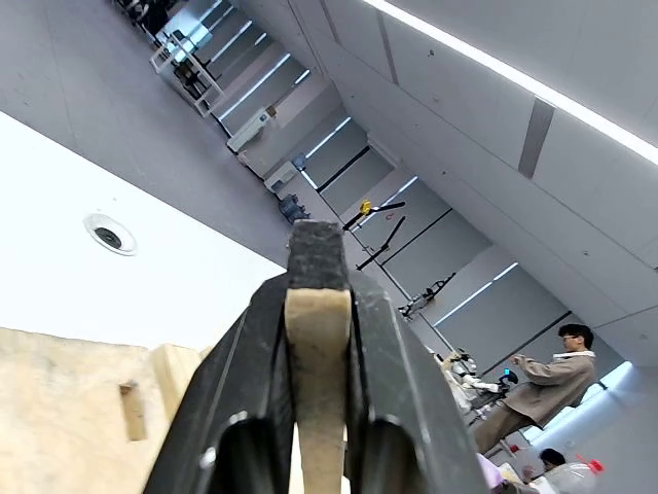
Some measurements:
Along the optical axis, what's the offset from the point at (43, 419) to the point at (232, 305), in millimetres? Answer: The point at (232, 305) sits 303 mm further back.
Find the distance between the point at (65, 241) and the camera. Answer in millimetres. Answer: Maybe 276 mm.
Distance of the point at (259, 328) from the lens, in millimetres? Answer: I'd estimate 66 mm.
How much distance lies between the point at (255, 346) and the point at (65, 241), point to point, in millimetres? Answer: Close to 309 mm.
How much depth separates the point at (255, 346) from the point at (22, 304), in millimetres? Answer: Something like 145 mm.
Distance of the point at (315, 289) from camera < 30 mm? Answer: no
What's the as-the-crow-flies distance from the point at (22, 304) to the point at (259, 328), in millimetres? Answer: 238 mm
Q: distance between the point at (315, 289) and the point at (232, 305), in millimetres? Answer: Somewhere around 419 mm.
